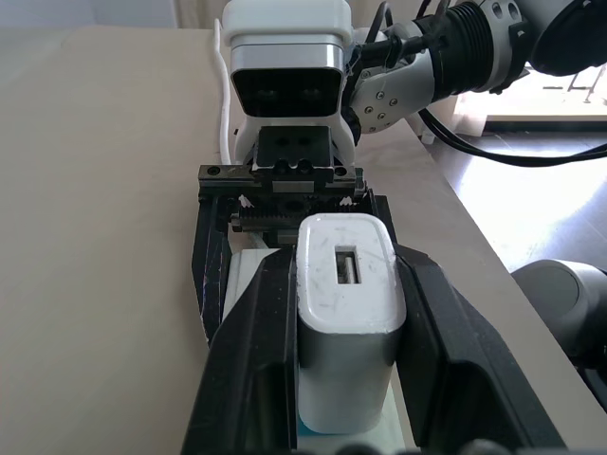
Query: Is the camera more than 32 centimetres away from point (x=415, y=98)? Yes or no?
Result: No
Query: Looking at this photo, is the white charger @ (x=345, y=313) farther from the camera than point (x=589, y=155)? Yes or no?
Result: No
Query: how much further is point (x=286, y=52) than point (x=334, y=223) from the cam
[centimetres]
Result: Approximately 3 centimetres
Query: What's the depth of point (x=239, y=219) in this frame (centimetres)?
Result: Approximately 17 centimetres
